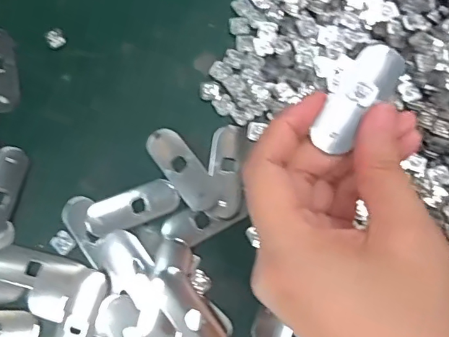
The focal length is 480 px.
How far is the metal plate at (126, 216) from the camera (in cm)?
25.3
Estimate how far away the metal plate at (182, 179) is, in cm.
25.8
